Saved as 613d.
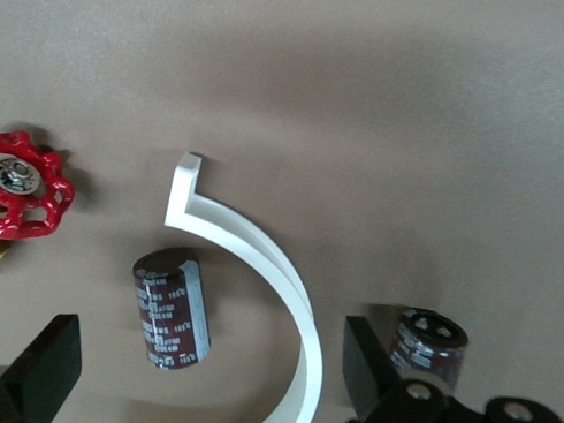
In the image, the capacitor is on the left.
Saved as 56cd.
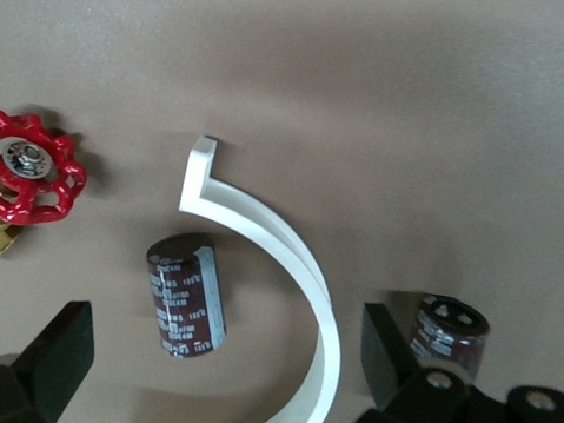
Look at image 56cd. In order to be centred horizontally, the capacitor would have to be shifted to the right.
